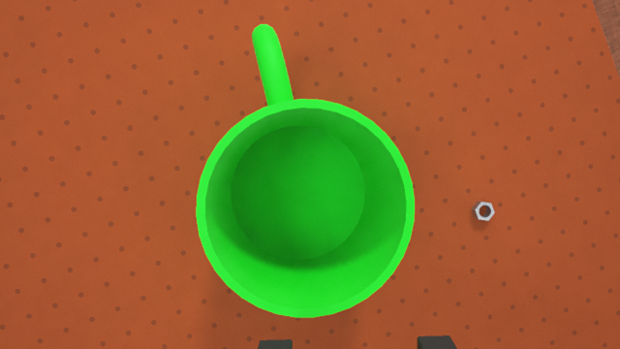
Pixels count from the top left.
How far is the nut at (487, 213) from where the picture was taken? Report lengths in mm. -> That's 223 mm.
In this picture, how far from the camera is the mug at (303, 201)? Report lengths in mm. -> 214 mm, roughly.
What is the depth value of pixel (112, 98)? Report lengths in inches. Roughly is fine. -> Looks like 8 in.
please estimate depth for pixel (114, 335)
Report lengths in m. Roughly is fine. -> The depth is 0.21 m.
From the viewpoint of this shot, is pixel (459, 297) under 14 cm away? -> nope
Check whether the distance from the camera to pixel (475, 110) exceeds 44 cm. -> nope
